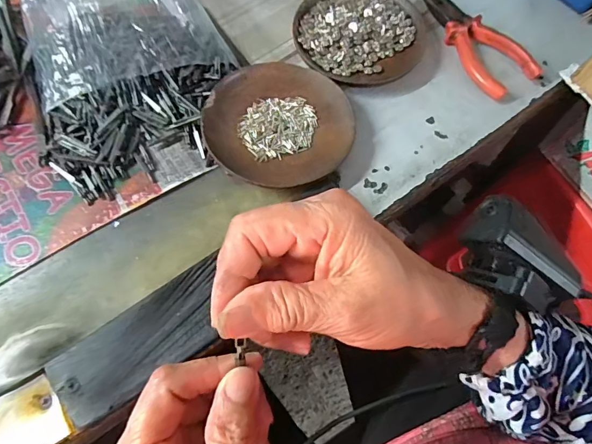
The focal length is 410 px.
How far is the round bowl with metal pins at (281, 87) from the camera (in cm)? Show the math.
Opposite edges: (201, 124), (355, 124)
Actual size ≈ 12.2 cm
Size in pixels = 355 - 201 = 154 px
Distance from the camera = focal length × actual size / size in pixels = 410 × 12.2 / 154 = 32.5 cm
